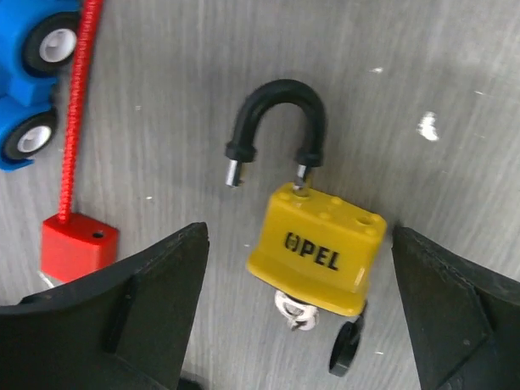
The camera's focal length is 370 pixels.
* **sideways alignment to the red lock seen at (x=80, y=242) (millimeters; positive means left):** 107
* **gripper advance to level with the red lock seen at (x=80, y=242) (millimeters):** 12
